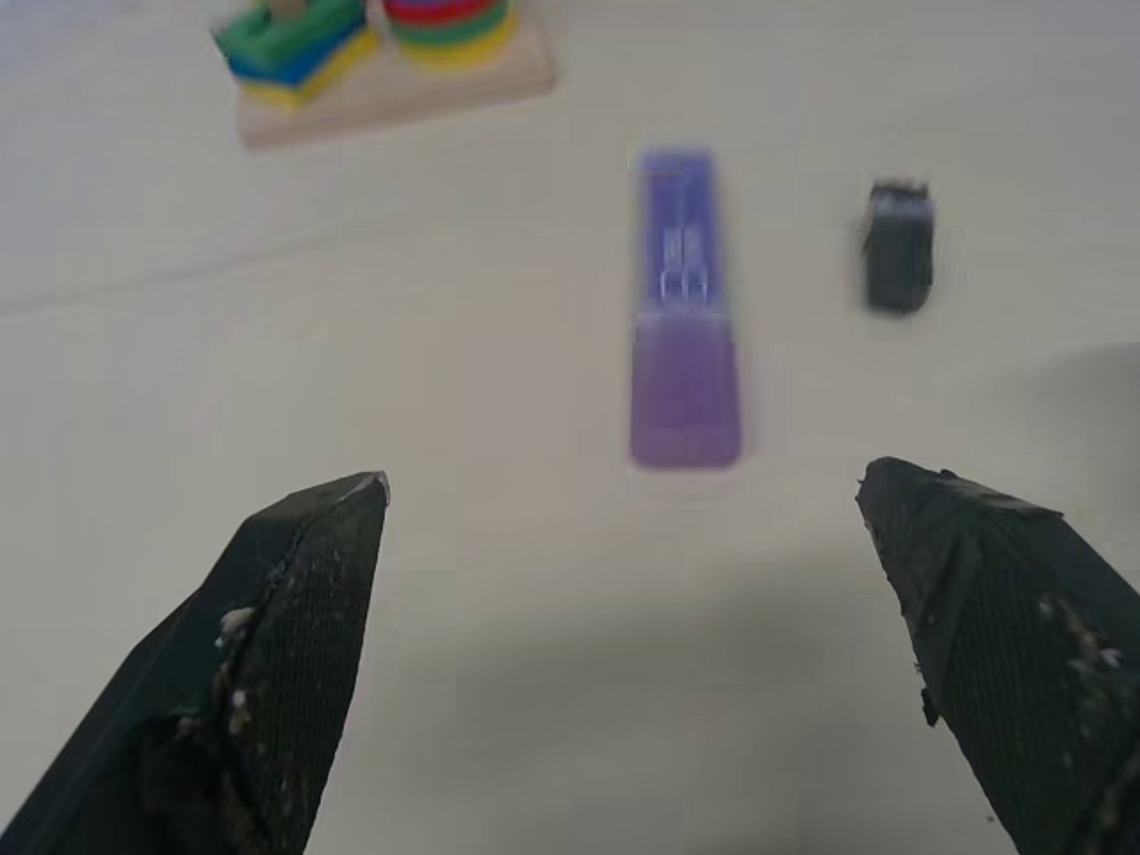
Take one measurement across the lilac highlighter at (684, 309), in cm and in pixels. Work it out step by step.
Actual span: about 2.3 cm
Edge pixels: (638, 309), (727, 309)
Span in pixels = 727 - 638 = 89 px
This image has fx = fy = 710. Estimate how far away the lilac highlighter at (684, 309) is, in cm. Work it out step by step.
Distance from the camera = focal length * actual span / span in pixels = 710 * 2.3 / 89 = 18.3 cm
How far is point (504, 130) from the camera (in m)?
0.279
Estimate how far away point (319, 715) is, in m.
0.074
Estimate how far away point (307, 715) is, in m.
0.071
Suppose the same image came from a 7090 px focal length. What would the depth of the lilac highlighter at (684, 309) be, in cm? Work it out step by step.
Distance from the camera = focal length * actual span / span in pixels = 7090 * 2.3 / 89 = 183.2 cm
